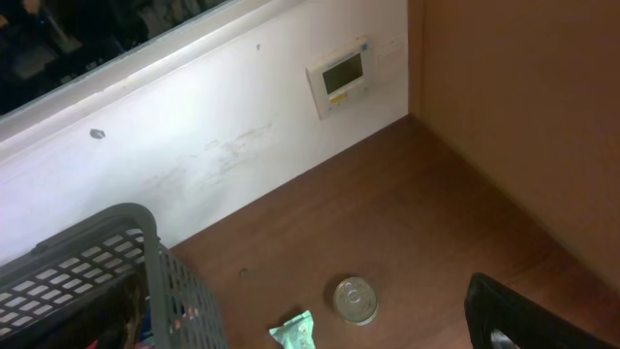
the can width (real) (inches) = 3
